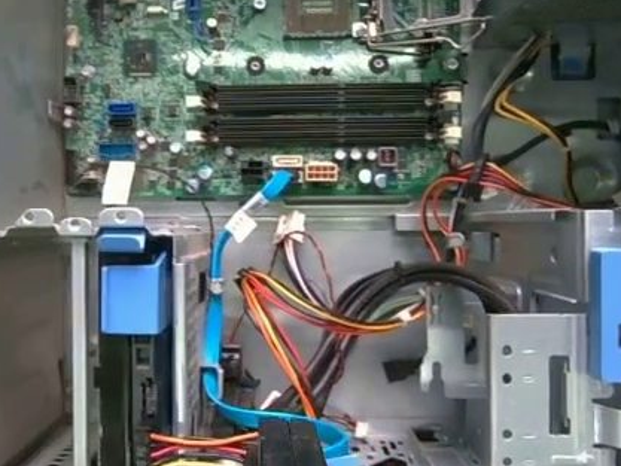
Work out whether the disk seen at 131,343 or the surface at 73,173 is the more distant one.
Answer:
the surface at 73,173
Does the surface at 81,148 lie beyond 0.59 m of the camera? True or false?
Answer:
false
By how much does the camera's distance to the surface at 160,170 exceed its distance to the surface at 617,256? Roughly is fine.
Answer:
0.14 m
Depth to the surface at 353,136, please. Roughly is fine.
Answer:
0.35 m
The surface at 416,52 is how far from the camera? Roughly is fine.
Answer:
0.36 m
